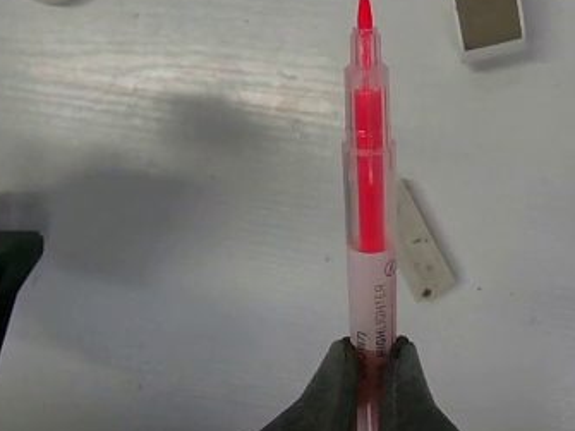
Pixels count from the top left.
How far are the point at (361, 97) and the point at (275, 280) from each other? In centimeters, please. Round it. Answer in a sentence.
I'd say 21 centimeters.
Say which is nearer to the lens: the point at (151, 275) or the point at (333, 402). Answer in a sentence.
That's the point at (333, 402).
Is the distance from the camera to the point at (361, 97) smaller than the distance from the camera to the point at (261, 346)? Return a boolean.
True
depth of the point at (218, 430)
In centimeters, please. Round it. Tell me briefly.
34 centimeters from the camera.
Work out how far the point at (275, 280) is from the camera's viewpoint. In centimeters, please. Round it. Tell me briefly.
Around 32 centimeters.
